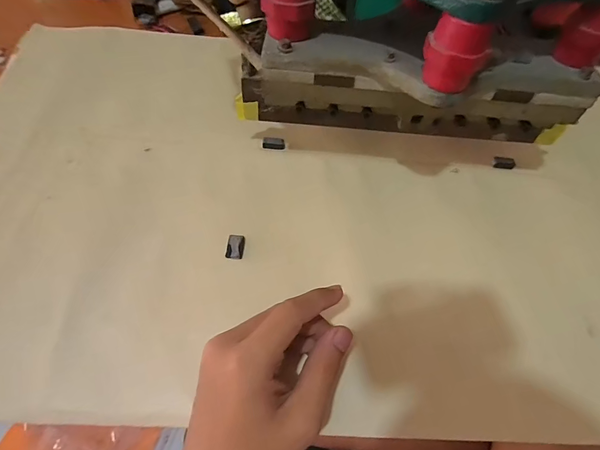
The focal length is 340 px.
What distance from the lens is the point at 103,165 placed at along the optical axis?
0.361 meters

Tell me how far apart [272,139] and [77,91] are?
0.256m

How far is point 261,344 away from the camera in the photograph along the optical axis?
0.196 metres

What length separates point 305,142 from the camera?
0.397 metres

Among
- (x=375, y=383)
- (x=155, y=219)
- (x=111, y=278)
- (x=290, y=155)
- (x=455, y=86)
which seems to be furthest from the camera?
(x=290, y=155)

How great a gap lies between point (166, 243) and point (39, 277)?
0.332 ft

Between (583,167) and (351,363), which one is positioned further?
(583,167)

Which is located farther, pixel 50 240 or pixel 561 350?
pixel 50 240

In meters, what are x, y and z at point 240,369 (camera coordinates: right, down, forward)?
(-0.031, 0.078, 0.187)

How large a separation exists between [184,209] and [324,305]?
0.178 m

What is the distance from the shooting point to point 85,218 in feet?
1.068

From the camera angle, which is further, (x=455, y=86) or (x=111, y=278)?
(x=111, y=278)

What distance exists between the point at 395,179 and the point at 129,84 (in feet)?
1.146

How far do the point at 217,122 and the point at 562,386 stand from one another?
0.408 metres

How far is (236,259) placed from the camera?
305 mm

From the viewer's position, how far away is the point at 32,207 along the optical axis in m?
0.328

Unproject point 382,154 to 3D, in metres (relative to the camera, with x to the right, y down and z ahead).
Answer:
(0.094, -0.080, 0.388)

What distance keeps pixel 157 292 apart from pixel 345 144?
0.252 meters

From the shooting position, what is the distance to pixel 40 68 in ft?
1.461

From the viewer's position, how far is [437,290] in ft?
0.966

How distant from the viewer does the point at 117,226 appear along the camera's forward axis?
322 millimetres

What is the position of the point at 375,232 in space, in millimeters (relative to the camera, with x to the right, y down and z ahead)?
(74, 7, 329)

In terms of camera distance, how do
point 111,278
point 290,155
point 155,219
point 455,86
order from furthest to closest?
point 290,155
point 155,219
point 111,278
point 455,86
